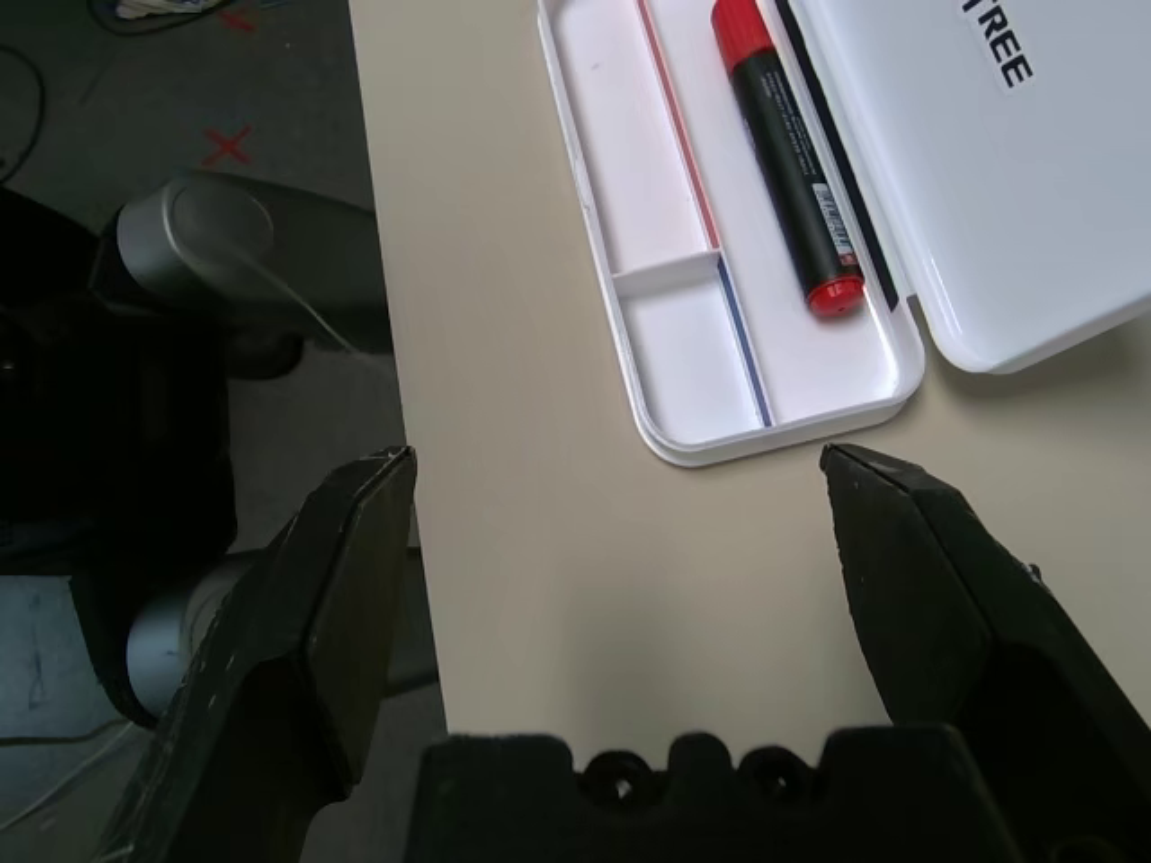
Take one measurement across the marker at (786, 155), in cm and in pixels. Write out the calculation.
Physical size ≈ 1.7 cm
Edges: (761, 164), (813, 146)
Size in the image = √((813 − 761)² + (164 − 146)²) = 55 px
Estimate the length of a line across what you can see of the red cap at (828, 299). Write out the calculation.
Physical size ≈ 1.6 cm
Edges: (810, 306), (862, 289)
Size in the image = √((862 − 810)² + (306 − 289)²) = 55 px
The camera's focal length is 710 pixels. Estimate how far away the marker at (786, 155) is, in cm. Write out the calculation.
Depth = focal length × physical size ÷ size in the image = 710 × 1.7 ÷ 55 = 21.9 cm
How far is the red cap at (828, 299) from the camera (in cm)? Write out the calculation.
Depth = focal length × physical size ÷ size in the image = 710 × 1.6 ÷ 55 = 20.7 cm
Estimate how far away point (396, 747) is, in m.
0.94
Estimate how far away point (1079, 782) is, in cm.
6.8
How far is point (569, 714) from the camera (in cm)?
20.4
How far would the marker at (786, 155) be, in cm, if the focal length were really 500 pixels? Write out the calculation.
Depth = focal length × physical size ÷ size in the image = 500 × 1.7 ÷ 55 = 15.5 cm
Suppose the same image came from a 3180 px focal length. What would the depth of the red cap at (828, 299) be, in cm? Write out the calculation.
Depth = focal length × physical size ÷ size in the image = 3180 × 1.6 ÷ 55 = 92.5 cm
